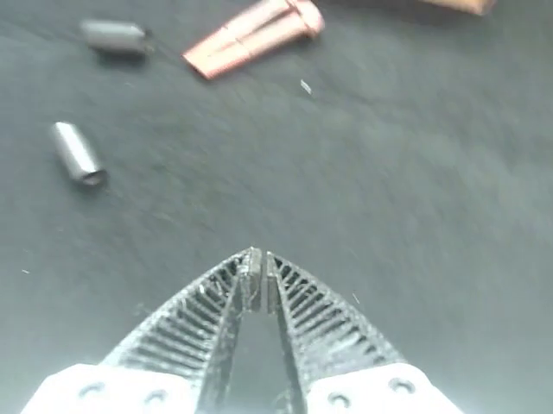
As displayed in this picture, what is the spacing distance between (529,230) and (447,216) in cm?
4.2

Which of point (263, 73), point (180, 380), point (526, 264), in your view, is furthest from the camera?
point (263, 73)

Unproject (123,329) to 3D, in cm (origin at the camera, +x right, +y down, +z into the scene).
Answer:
(-8.7, 7.4, 22.7)

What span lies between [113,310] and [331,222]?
5.38 inches

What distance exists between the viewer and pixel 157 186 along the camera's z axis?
9.50 inches

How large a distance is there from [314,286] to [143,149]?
175 millimetres

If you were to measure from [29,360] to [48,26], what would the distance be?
0.210 meters

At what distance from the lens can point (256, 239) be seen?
228 millimetres

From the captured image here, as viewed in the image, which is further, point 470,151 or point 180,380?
point 470,151

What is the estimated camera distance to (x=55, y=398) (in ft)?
0.232

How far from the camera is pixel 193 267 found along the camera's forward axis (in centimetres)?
23.0

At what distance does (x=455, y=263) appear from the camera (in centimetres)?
21.2

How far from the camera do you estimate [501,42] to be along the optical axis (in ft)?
0.734

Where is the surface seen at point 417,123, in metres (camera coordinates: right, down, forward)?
(0.083, -0.045, 0.225)

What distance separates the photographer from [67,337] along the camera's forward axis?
0.753ft

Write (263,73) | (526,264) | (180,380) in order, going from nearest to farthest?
(180,380) → (526,264) → (263,73)

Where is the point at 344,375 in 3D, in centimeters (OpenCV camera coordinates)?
(1.4, 3.6, 8.0)

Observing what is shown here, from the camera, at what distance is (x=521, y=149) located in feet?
0.714

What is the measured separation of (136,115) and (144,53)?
0.038m

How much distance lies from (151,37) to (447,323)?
238 millimetres

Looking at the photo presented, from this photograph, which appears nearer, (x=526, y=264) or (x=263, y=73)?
(x=526, y=264)

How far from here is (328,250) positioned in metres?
0.221
